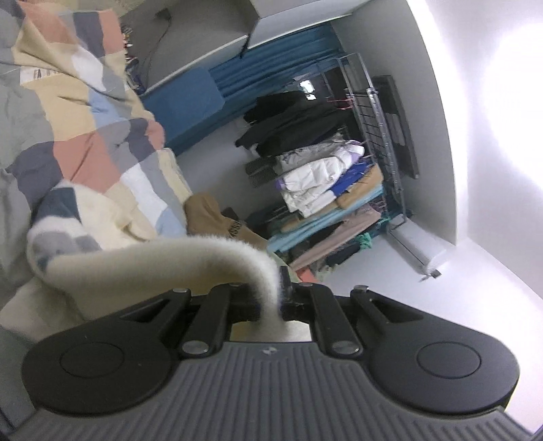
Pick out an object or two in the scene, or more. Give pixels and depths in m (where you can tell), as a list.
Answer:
- fuzzy cream-white garment (143, 265)
- metal rack (371, 142): 2.369 m
- patchwork bedcover (102, 153): 0.552 m

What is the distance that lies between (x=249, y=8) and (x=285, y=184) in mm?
1179

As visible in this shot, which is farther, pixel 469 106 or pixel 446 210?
pixel 446 210

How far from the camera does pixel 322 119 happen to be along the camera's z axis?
1.625m

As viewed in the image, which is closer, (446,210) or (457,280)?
(457,280)

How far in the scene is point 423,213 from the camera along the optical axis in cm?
261.5

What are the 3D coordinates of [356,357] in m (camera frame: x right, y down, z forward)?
(0.021, 0.036, 0.053)

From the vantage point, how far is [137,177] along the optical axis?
0.712 m

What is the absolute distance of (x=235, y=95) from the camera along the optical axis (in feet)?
7.144

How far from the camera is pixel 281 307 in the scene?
0.316 ft

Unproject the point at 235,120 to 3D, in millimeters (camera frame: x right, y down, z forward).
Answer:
(-358, -917, 2377)

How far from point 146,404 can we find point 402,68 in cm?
238.9

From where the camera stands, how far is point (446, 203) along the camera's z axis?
7.065 ft

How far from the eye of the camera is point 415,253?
7.157 feet

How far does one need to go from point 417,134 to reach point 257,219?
5.957ft

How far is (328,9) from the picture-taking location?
127.0 cm

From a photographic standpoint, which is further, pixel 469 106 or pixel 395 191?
pixel 395 191

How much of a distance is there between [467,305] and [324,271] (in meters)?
1.507
